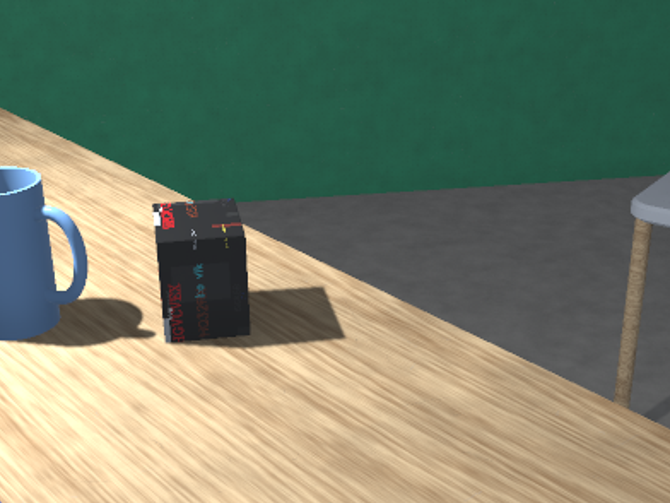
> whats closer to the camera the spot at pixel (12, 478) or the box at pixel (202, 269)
the spot at pixel (12, 478)
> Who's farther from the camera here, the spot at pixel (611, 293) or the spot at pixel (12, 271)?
the spot at pixel (611, 293)
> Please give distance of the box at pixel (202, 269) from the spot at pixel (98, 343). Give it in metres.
about 0.098 metres
